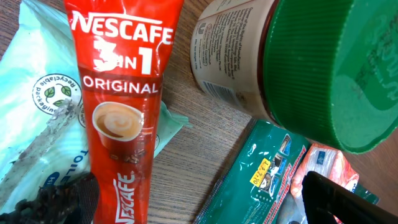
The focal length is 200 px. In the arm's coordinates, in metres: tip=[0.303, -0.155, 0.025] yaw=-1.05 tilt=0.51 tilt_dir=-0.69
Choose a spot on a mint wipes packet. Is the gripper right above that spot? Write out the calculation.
Mint wipes packet: pixel (37, 106)
Where the gripper would land: (167, 147)
Error right in the image ≈ -0.061 m
Error up in the image ≈ 0.036 m
Image right, in the arm's axes = (cos(yaw), sin(yaw)) = (cos(-1.05), sin(-1.05)) = (0.498, -0.867)
Image up, in the arm's axes = (-sin(yaw), cos(yaw)) = (0.867, 0.498)
Move = error right · image right + error up · image up = -0.061 · (0.498, -0.867) + 0.036 · (0.867, 0.498) = (0.001, 0.071) m
Target = tip + move = (0.303, -0.155) + (0.001, 0.071) = (0.304, -0.084) m
Length of the move = √(0.001² + 0.071²) = 0.071 m
Lined up (within 0.02 m)? 0.071 ≥ 0.02, so no
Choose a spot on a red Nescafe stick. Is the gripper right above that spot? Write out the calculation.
Red Nescafe stick: pixel (124, 106)
Where the gripper would land: (167, 147)
Error right in the image ≈ -0.029 m
Error up in the image ≈ 0.040 m
Image right, in the arm's axes = (cos(yaw), sin(yaw)) = (cos(-1.05), sin(-1.05)) = (0.498, -0.867)
Image up, in the arm's axes = (-sin(yaw), cos(yaw)) = (0.867, 0.498)
Move = error right · image right + error up · image up = -0.029 · (0.498, -0.867) + 0.040 · (0.867, 0.498) = (0.020, 0.045) m
Target = tip + move = (0.303, -0.155) + (0.020, 0.045) = (0.323, -0.110) m
Length of the move = √(0.020² + 0.045²) = 0.049 m
Lined up (within 0.02 m)? 0.049 ≥ 0.02, so no
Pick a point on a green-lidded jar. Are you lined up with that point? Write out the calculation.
Green-lidded jar: pixel (323, 68)
Where the gripper would land: (167, 147)
Error right in the image ≈ 0.017 m
Error up in the image ≈ 0.056 m
Image right, in the arm's axes = (cos(yaw), sin(yaw)) = (cos(-1.05), sin(-1.05)) = (0.498, -0.867)
Image up, in the arm's axes = (-sin(yaw), cos(yaw)) = (0.867, 0.498)
Move = error right · image right + error up · image up = 0.017 · (0.498, -0.867) + 0.056 · (0.867, 0.498) = (0.057, 0.013) m
Target = tip + move = (0.303, -0.155) + (0.057, 0.013) = (0.360, -0.142) m
Length of the move = √(0.057² + 0.013²) = 0.058 m
Lined up (within 0.02 m)? 0.058 ≥ 0.02, so no
